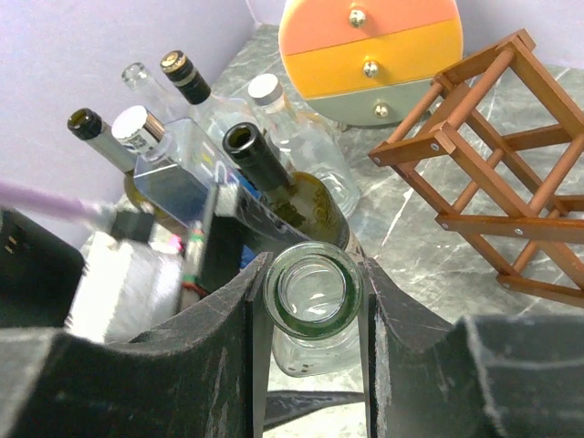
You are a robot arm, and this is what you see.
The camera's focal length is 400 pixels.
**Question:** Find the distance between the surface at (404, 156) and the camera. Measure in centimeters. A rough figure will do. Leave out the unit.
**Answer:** 36

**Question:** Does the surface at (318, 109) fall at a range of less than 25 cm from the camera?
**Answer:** No.

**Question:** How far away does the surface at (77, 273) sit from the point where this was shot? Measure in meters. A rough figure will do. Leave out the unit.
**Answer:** 0.23

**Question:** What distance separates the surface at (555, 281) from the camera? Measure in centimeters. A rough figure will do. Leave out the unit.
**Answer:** 42

